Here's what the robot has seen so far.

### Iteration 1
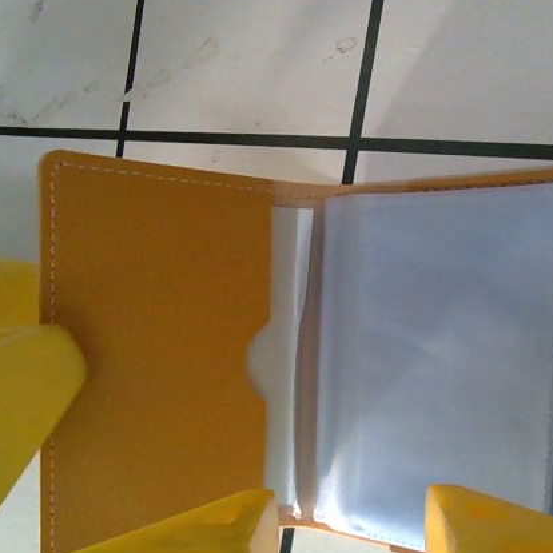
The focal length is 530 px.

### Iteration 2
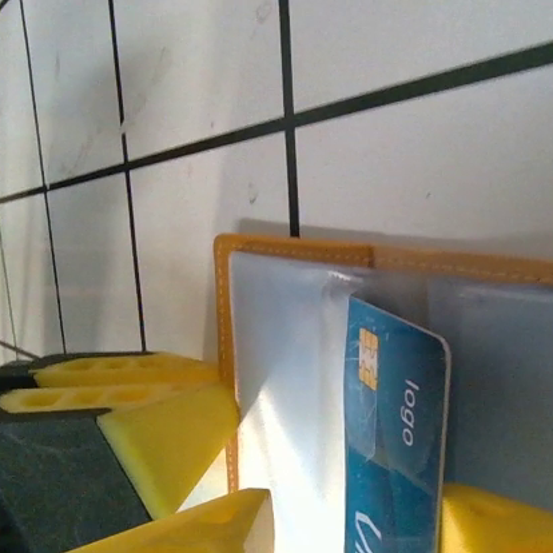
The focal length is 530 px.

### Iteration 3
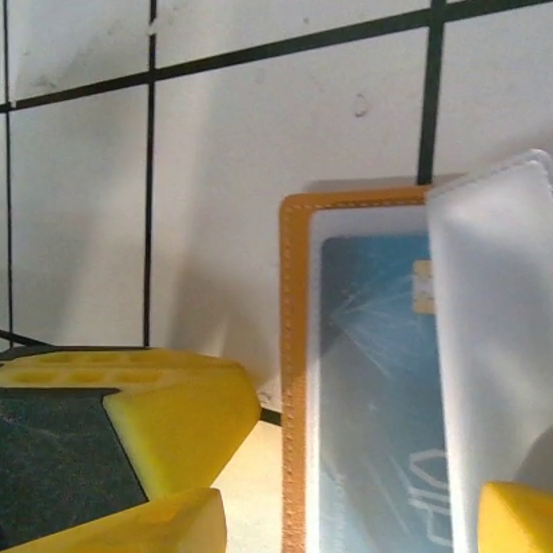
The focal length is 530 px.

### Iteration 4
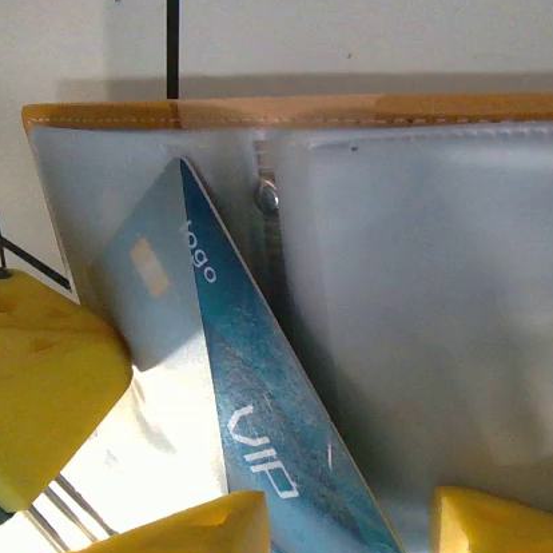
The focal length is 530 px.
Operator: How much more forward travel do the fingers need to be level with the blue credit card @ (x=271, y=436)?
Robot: 14 mm
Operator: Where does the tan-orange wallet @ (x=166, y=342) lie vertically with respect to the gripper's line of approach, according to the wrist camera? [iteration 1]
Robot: up by 8 mm
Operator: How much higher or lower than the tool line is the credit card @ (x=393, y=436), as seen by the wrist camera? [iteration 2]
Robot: up by 7 mm
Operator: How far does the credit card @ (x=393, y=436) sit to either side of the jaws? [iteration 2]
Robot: right by 9 mm
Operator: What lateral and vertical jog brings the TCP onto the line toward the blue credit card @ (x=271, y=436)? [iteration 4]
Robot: left by 15 mm, up by 6 mm
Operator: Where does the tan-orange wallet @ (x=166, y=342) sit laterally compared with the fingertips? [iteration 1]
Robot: left by 46 mm
